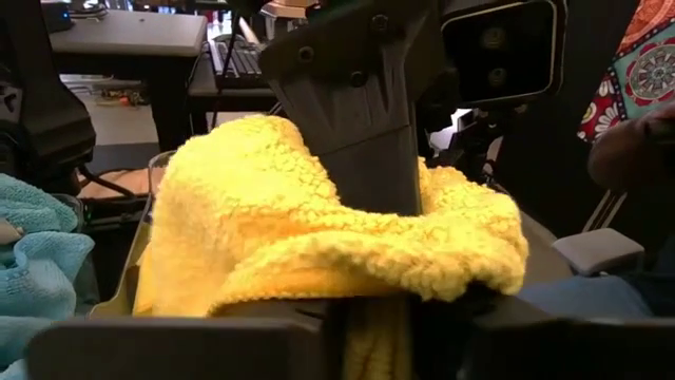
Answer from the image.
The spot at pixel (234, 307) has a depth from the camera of 6.4 cm.
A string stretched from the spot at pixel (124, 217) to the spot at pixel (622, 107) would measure 175.7 cm.
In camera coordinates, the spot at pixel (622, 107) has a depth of 138.0 cm.
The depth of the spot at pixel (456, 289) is 6.6 cm.
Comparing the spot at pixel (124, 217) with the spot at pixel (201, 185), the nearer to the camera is the spot at pixel (201, 185).
